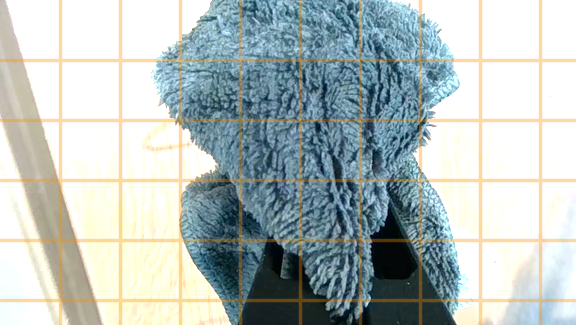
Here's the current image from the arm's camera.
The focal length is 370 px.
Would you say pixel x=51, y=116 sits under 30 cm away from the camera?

nope

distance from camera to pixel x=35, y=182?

39.3 cm

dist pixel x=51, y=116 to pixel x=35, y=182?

7.2 cm

